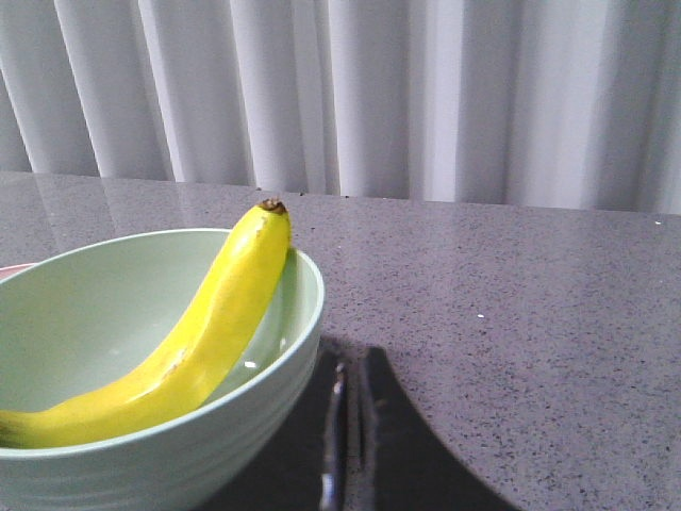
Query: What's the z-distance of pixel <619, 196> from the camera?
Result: about 59.8cm
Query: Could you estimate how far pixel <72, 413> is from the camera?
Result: about 25.5cm
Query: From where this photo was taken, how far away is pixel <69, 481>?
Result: about 18.4cm
